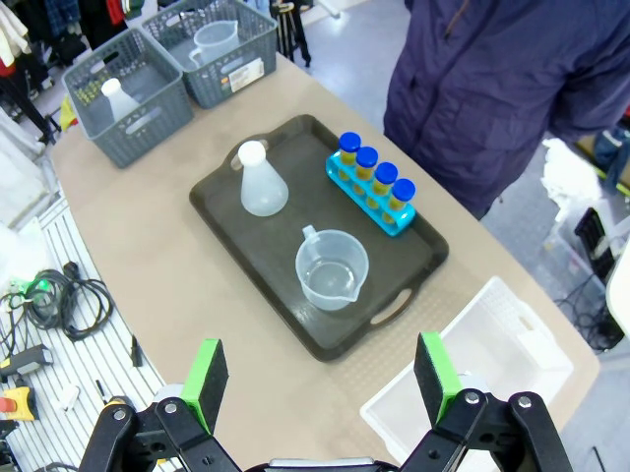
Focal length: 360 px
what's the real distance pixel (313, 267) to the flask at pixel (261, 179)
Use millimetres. 158 mm
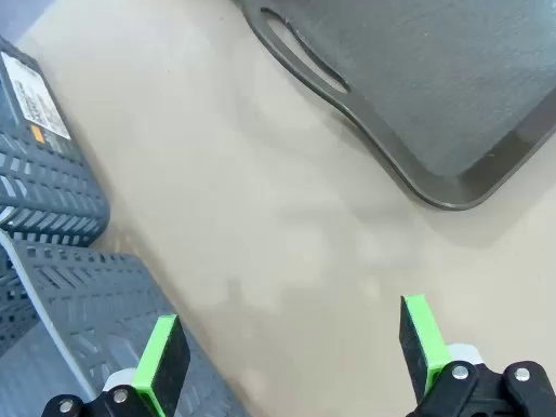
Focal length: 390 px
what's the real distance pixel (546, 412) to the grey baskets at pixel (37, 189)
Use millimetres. 242 mm
